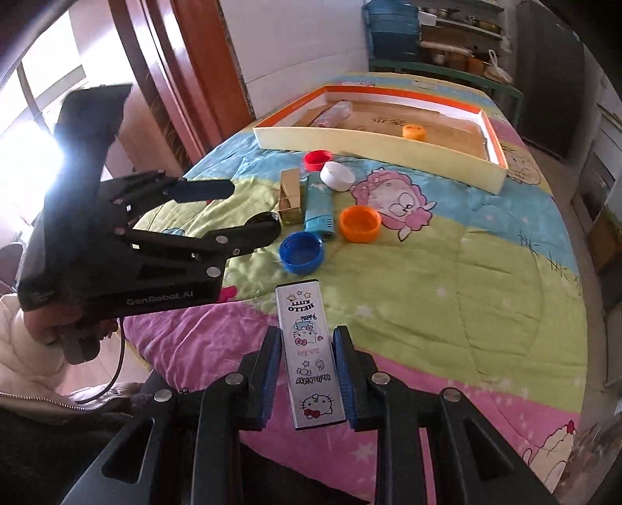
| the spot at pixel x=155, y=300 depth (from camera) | 9.5cm. |
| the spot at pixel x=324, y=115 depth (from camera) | 27.8cm. |
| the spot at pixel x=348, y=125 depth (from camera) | 28.7cm. |
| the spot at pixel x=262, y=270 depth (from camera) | 17.2cm. |
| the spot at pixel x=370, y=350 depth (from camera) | 12.7cm. |
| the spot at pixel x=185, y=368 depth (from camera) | 13.6cm. |
